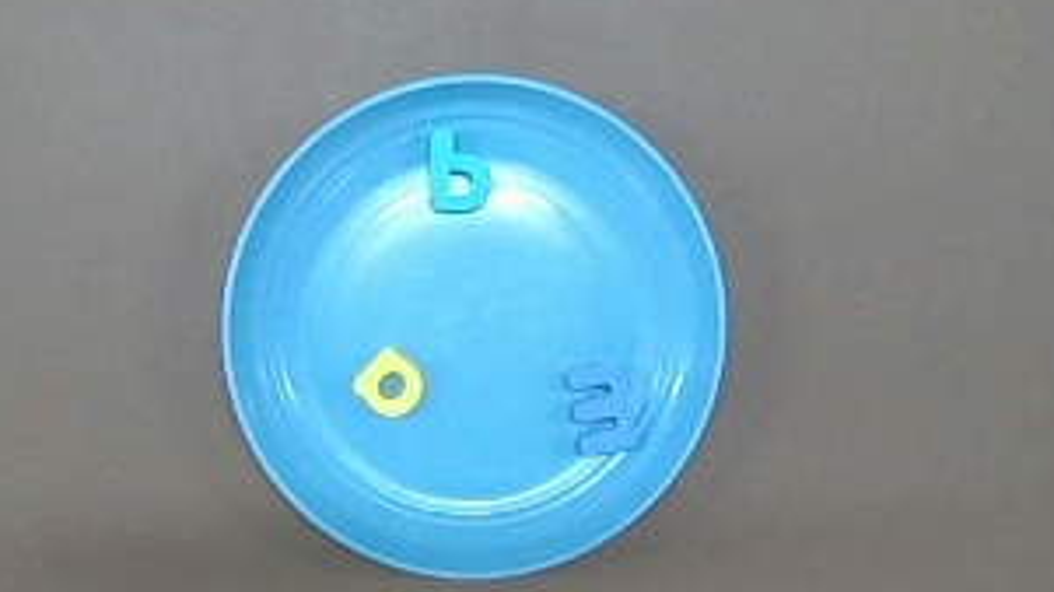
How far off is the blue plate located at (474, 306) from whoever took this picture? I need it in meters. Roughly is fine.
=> 0.55 meters
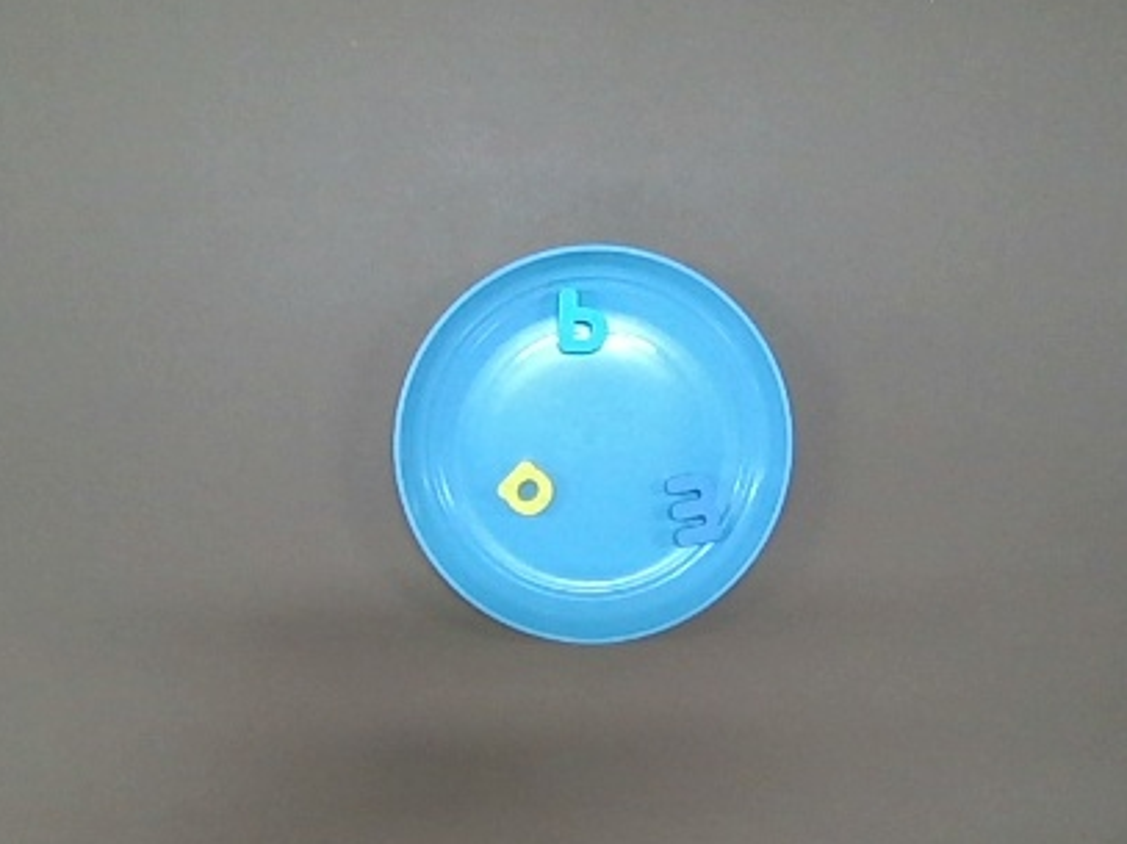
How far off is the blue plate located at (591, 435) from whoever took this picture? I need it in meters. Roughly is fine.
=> 0.55 meters
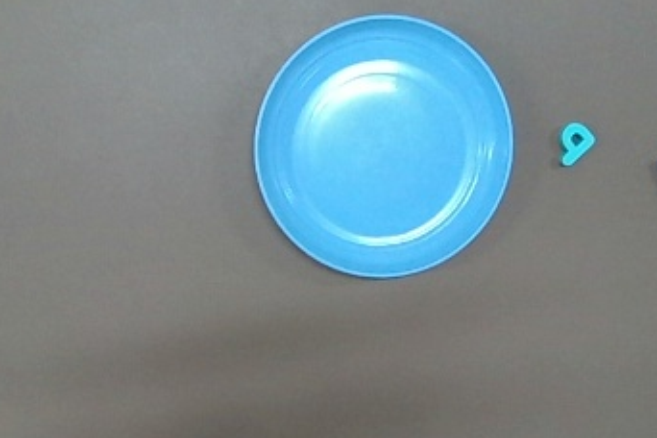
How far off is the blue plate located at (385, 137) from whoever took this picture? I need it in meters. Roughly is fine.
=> 0.58 meters
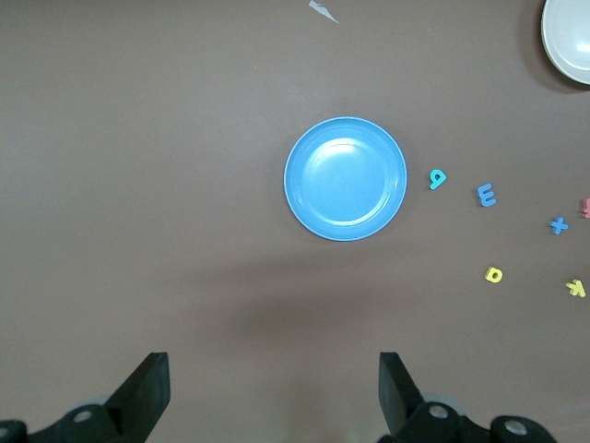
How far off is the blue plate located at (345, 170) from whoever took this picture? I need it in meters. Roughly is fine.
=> 0.59 meters
